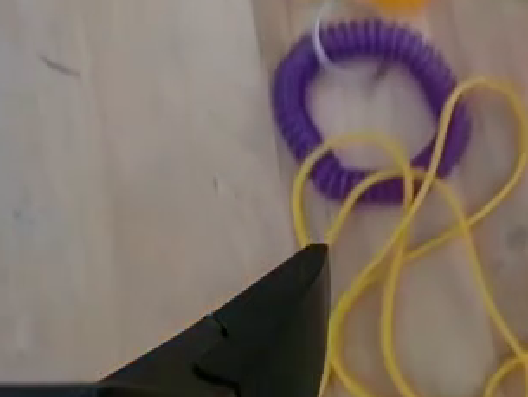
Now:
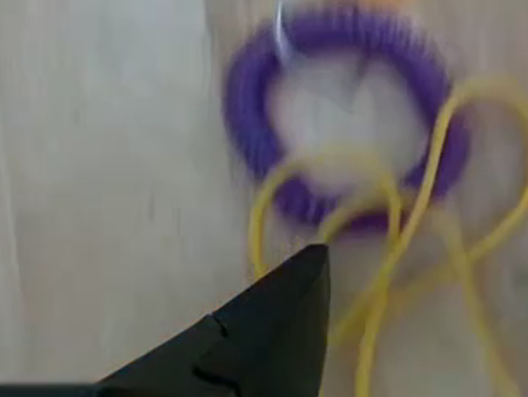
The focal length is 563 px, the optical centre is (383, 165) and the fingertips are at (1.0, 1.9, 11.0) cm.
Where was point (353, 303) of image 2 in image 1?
[376, 258]
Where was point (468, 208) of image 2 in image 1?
[469, 180]
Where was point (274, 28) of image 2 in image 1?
[312, 38]
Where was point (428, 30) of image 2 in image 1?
[435, 40]
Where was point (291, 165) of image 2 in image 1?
[325, 147]
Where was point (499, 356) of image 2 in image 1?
[494, 302]
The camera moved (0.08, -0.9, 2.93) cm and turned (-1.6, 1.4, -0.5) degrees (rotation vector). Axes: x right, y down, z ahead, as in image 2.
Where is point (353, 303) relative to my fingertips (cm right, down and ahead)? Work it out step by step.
In image 1: (376, 258)
Lens distortion: small
Corrected for the turn = (376, 258) rotated by (1.6, -1.4, 0.5) degrees = (362, 242)
Shift in y = 242 - 303 = -61 px
Pixels from centre = 242 - 165 = 77 px
Depth = (focal length × move down - pixels from centre × move ahead) / shift = (563 × (-0.9) - 77 × 2.93) / (-61) = (-506.7 - 225.61) / (-61) = -732.31 / (-61) = 12.0 cm
Right of the camera = (x - centre x) × depth / focal length = (353 - 383) × 12.0 / 563 = -0.6 cm
Down from the camera = (y - centre y) × depth / focal length = (303 - 165) × 12.0 / 563 = 2.9 cm
From the fingertips = (right, down, depth) - fingertips = (-0.6, 2.9, 12.0) - (1.0, 1.9, 11.0) = (-1.6, 1.0, 1.0) cm
Between the fingers? maybe
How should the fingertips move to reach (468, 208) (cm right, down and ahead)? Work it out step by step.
In image 1: (469, 180)
Lens distortion: small
Corrected for the turn = (469, 180) rotated by (1.6, -1.4, 0.5) degrees = (455, 165)
Shift in y = 165 - 208 = -43 px
Pixels from centre = 165 - 165 = 0 px
Depth = (focal length × move down - pixels from centre × move ahead) / shift = (563 × (-0.9) - 0 × 2.93) / (-43) = (-506.7 - 0) / (-43) = -506.7 / (-43) = 11.8 cm
Right of the camera = (x - centre x) × depth / focal length = (468 - 383) × 11.8 / 563 = 1.8 cm
Down from the camera = (y - centre y) × depth / focal length = (208 - 165) × 11.8 / 563 = 0.9 cm
From the fingertips = (right, down, depth) - fingertips = (1.8, 0.9, 11.8) - (1.0, 1.9, 11.0) = (0.8, -1.0, 0.8) cm
Between the fingers? maybe
